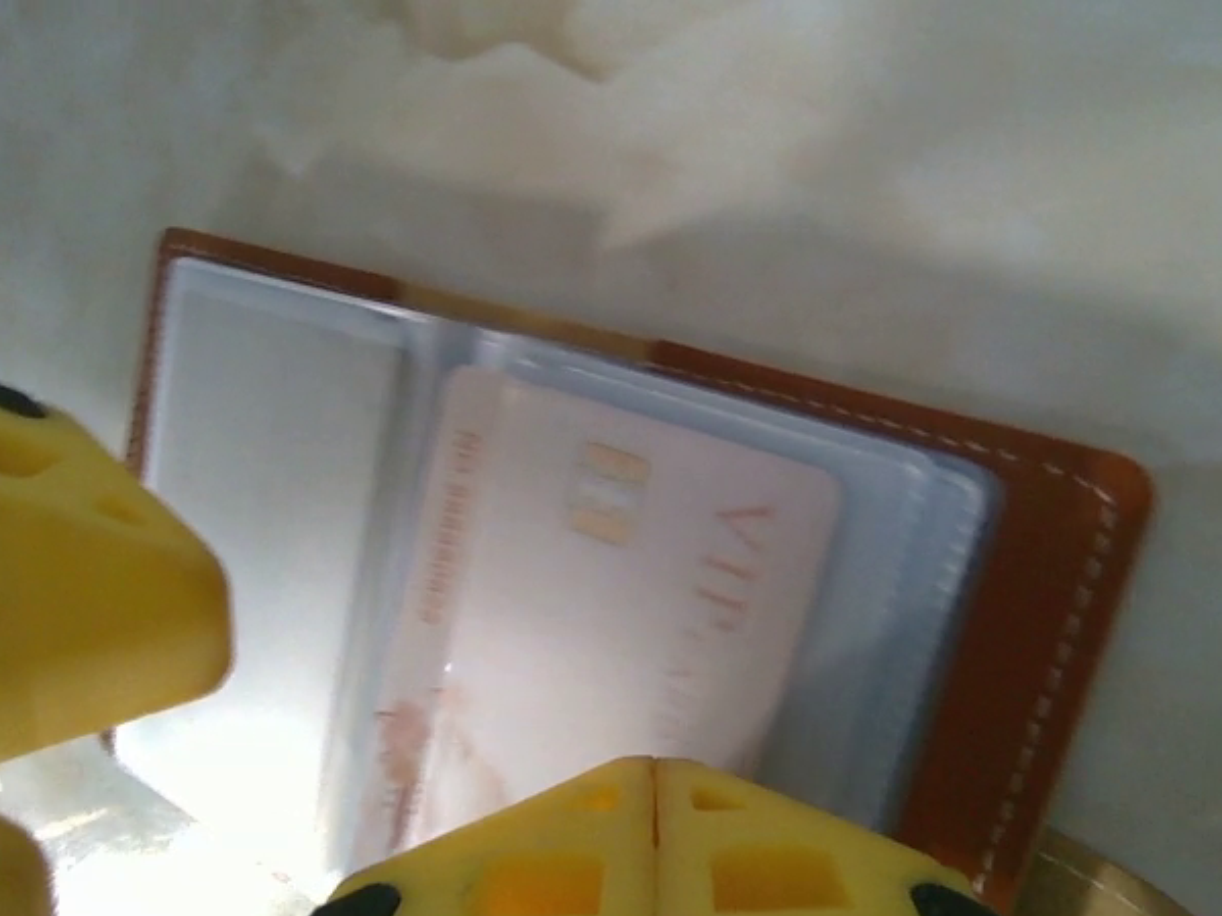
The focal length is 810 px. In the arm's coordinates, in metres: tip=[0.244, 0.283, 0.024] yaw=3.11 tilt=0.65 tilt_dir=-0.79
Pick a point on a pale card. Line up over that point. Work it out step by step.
Pale card: pixel (608, 592)
Going straight down, the gripper lands at: (702, 764)
Gap right in the picture ≈ -0.007 m
Gap up in the picture ≈ 0.024 m
Picture right, in the arm's axes = (cos(yaw), sin(yaw)) = (cos(3.11), sin(3.11)) = (-1.000, 0.032)
Picture up, in the arm's axes = (-sin(yaw), cos(yaw)) = (-0.032, -1.000)
Move = gap right × picture right + gap up × picture up = -0.007 × (-1.000, 0.032) + 0.024 × (-0.032, -1.000) = (0.006, -0.024) m
Target = tip + move = (0.244, 0.283) + (0.006, -0.024) = (0.250, 0.259) m
Distance to move = √(0.006² + (-0.024)²) = 0.025 m
Lined up to begin with (within 0.02 m)? 0.025 ≥ 0.02, so no
